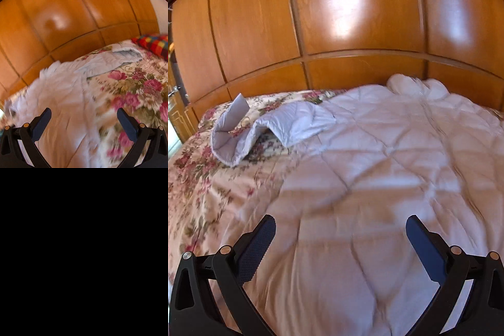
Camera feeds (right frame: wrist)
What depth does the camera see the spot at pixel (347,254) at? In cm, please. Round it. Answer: 11 centimeters
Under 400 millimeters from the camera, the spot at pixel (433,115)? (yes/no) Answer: yes
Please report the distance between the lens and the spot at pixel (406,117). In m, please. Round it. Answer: 0.25 meters
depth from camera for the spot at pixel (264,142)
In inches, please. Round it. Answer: 13 inches
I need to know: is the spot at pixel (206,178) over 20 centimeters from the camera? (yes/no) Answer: yes
